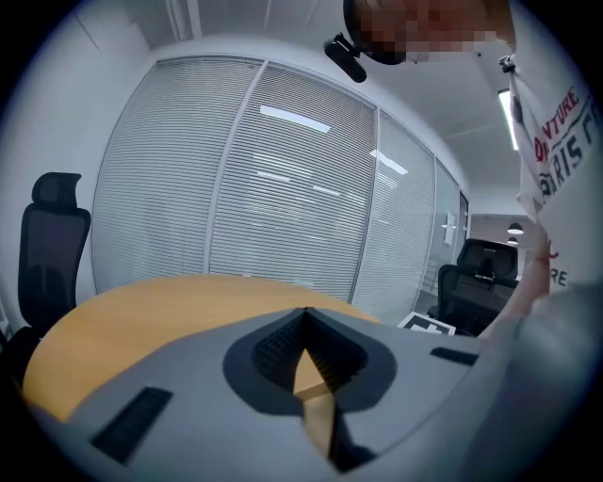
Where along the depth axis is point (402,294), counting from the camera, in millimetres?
approximately 1263 mm
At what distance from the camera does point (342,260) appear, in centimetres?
approximately 97.6 cm
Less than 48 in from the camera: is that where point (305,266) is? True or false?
true
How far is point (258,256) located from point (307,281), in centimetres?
approximately 35.9 cm
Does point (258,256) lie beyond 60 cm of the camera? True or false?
true
